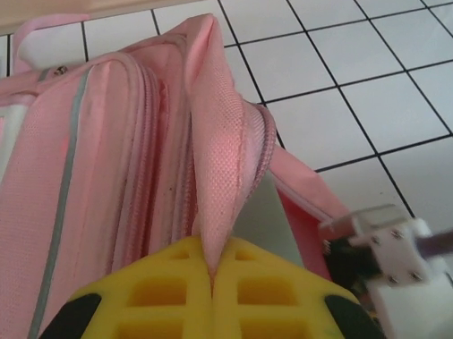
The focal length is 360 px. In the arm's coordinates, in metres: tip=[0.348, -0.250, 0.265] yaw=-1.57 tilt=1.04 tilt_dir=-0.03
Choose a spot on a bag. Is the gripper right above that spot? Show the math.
Bag: at (61, 178)
Where the gripper would land: (213, 255)
Error right in the picture ≈ -0.070 m
Error up in the picture ≈ 0.049 m
Picture right, in the arm's axes = (cos(yaw), sin(yaw)) = (cos(-1.57), sin(-1.57)) = (0.001, -1.000)
Picture up, in the arm's axes = (-sin(yaw), cos(yaw)) = (1.000, 0.001)
Move = error right × picture right + error up × picture up = -0.070 × (0.001, -1.000) + 0.049 × (1.000, 0.001) = (0.049, 0.070) m
Goal = tip + move = (0.348, -0.250) + (0.049, 0.070) = (0.397, -0.180) m
Length of the move = √(0.049² + 0.070²) = 0.085 m
Lined up (within 0.02 m)? 0.085 ≥ 0.02, so no
